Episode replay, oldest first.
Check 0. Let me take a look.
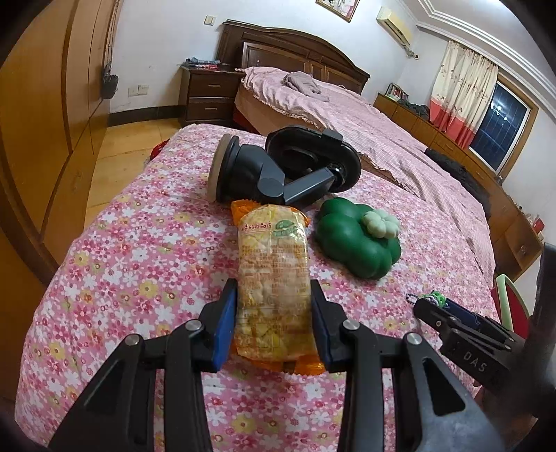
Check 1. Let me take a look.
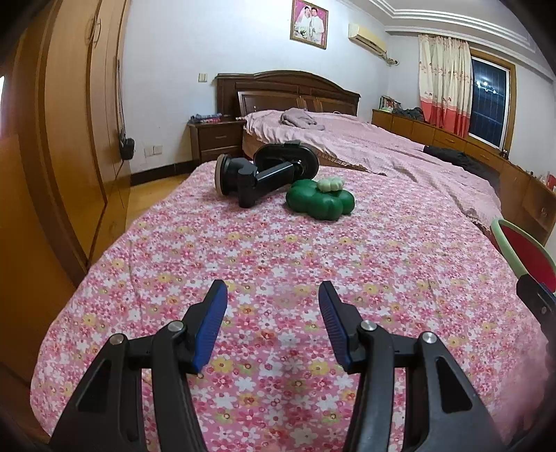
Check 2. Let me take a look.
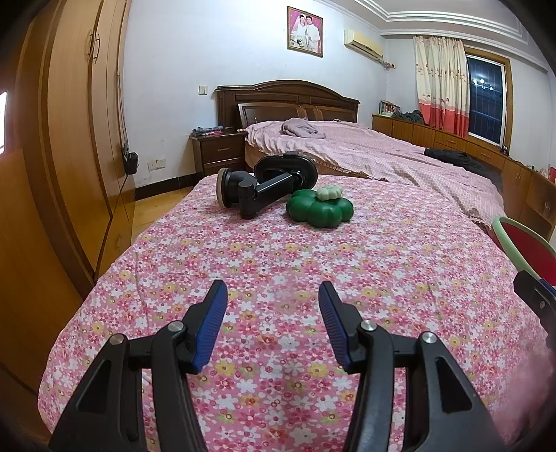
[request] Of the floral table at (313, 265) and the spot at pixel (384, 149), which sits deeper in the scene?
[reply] the spot at pixel (384, 149)
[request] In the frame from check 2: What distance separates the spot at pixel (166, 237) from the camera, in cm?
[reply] 24.6 cm
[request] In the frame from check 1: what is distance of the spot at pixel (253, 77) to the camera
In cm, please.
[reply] 176.0 cm
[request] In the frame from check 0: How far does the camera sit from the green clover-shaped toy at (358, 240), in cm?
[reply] 17.3 cm
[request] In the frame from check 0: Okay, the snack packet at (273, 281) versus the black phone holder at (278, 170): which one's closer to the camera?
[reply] the snack packet
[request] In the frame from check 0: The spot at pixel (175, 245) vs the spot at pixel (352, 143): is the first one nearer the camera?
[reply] yes
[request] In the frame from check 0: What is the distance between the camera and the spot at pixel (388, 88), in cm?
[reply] 262.2 cm
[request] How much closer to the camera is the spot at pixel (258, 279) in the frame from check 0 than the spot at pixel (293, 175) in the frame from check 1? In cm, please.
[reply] 21.3 cm
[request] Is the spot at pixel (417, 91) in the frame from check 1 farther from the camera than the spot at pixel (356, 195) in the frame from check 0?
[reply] yes
